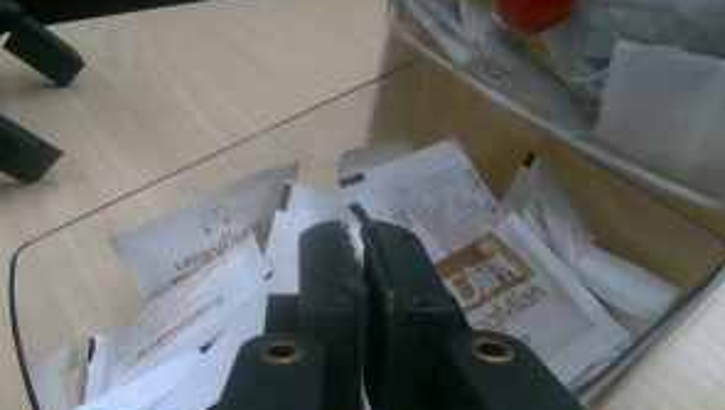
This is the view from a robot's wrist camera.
The camera sees pixel 94,101 at a depth of 30 centimetres.
The camera sees the white sachet near 367,207 at a depth of 19 centimetres.
The camera sees pixel 35,165 at a depth of 24 centimetres.
